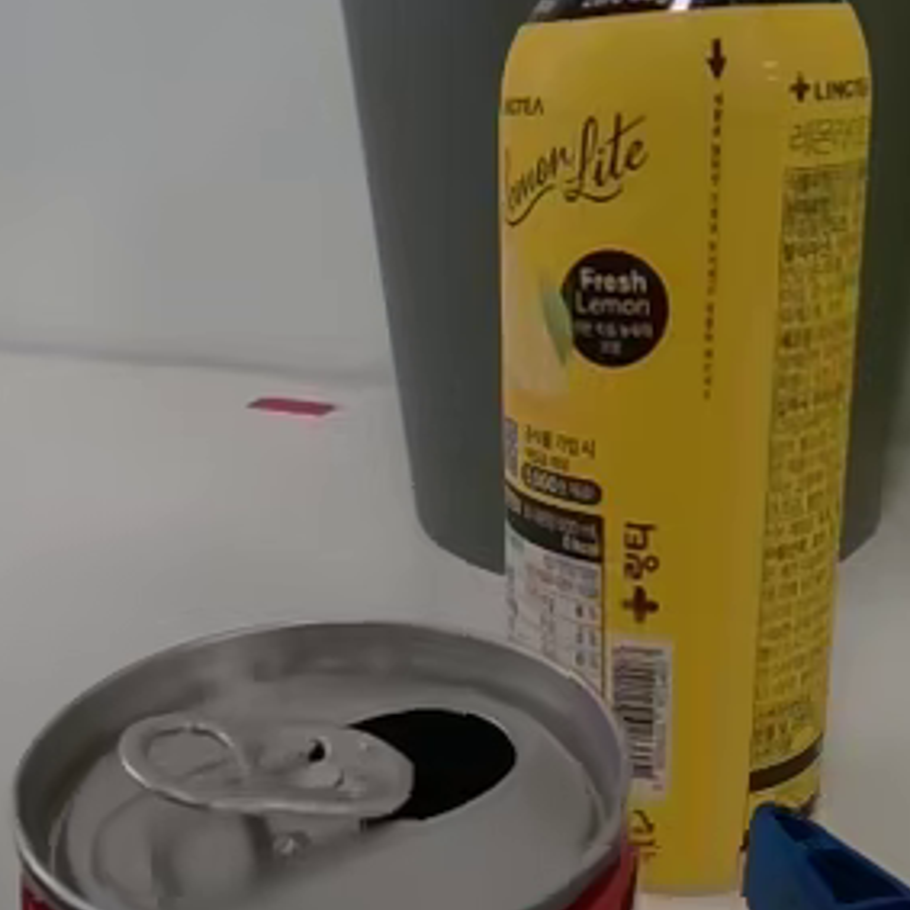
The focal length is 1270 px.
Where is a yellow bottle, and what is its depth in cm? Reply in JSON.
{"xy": [683, 152], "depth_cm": 19.9}
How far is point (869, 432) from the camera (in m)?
0.383
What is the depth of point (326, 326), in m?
0.637
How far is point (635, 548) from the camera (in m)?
0.223
